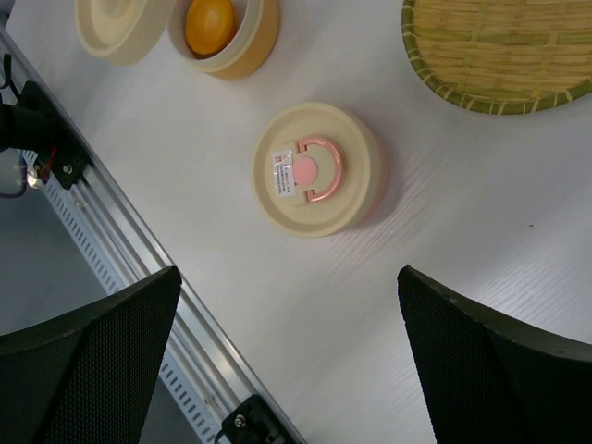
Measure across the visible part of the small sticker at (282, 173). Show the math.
Physical span ≈ 3.9 cm
Opposite edges: (281, 151), (285, 196)
Apparent span = √((285 − 281)² + (196 − 151)²) = 45 px
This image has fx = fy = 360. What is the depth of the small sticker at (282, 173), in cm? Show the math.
Distance = focal length × physical span / apparent span = 360 × 3.9 / 45 = 31.2 cm
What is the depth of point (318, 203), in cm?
31.0
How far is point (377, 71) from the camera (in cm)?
33.9
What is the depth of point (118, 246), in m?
0.513
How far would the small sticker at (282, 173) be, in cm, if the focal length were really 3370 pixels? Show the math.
Distance = focal length × physical span / apparent span = 3370 × 3.9 / 45 = 292.1 cm
